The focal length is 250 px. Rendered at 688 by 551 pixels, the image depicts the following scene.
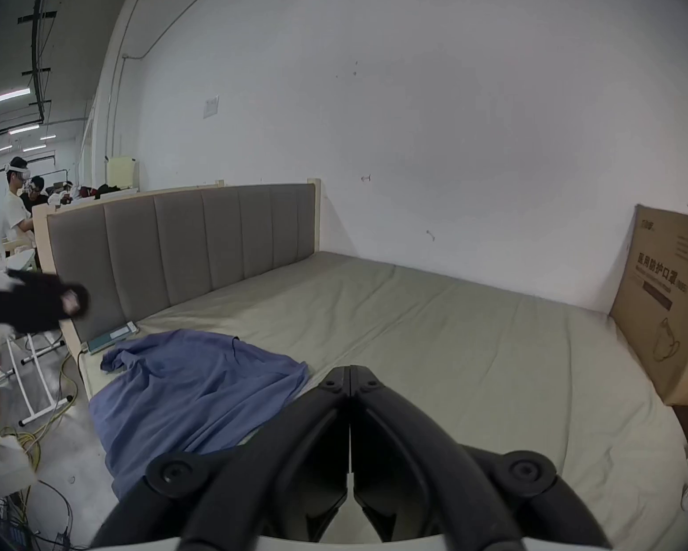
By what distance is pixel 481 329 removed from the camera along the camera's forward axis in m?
0.64

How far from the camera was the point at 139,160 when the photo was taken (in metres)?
2.65

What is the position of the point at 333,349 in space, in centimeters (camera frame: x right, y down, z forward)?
(-2.5, 16.8, 55.8)

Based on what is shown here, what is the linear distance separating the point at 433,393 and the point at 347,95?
126.5 cm

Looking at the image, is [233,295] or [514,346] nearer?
[514,346]

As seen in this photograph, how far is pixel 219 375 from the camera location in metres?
0.44

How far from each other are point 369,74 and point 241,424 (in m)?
1.36

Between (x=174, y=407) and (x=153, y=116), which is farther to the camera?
(x=153, y=116)

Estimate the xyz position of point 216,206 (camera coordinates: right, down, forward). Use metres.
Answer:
(-0.429, -0.226, 0.753)

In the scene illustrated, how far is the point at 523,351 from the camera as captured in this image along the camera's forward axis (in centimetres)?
52.8

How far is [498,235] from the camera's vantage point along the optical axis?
2.919ft

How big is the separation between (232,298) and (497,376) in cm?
77.9

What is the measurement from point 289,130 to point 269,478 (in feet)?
4.96

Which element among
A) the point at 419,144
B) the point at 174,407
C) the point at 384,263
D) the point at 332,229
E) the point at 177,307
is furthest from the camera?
the point at 332,229

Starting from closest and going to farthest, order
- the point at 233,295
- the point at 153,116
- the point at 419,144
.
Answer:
the point at 233,295, the point at 419,144, the point at 153,116

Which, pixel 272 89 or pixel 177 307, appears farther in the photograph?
pixel 272 89

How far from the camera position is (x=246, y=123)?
54.76 inches

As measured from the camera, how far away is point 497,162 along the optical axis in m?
0.80

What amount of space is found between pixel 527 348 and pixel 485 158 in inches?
28.48

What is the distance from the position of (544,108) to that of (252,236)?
49.96 inches

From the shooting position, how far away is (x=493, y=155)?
2.635 feet

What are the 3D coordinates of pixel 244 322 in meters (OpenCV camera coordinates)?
(-0.268, 0.128, 0.640)

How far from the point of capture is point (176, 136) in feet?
6.27
